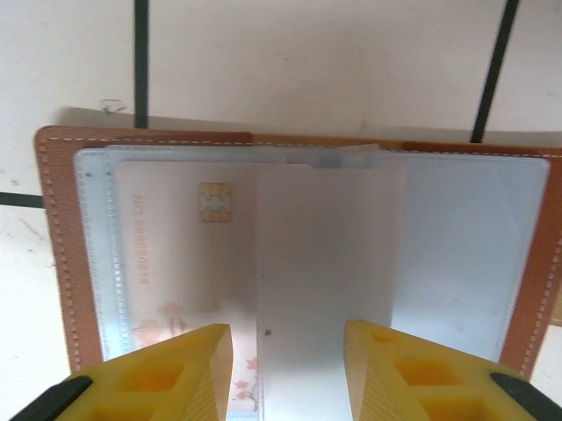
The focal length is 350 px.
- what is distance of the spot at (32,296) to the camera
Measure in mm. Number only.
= 112
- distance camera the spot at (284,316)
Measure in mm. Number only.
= 95
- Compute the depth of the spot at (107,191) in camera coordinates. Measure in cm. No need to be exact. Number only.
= 9
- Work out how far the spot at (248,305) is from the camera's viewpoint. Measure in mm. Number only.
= 105
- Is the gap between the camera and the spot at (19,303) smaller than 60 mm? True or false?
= False
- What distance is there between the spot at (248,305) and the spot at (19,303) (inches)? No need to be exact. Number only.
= 3
